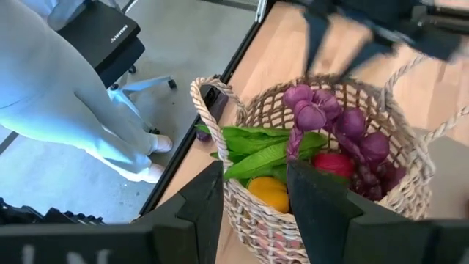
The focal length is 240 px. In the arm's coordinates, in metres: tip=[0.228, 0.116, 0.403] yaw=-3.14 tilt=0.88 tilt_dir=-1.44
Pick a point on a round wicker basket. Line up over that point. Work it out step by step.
Round wicker basket: pixel (242, 198)
Spot straight below the gripper: (266, 227)
Offset right in the image ≈ -0.029 m
Offset up in the image ≈ 0.036 m
Image right, in the arm's axes = (cos(yaw), sin(yaw)) = (cos(-3.14), sin(-3.14)) = (-1.000, -0.002)
Image up, in the arm's axes = (-sin(yaw), cos(yaw)) = (0.002, -1.000)
Move = offset right × image right + offset up × image up = -0.029 × (-1.000, -0.002) + 0.036 × (0.002, -1.000) = (0.029, -0.036) m
New position = tip + move = (0.228, 0.116) + (0.029, -0.036) = (0.257, 0.080) m
Distance to move = √(0.029² + (-0.036)²) = 0.046 m
Already lined up (within 0.02 m)? 0.046 ≥ 0.02, so no
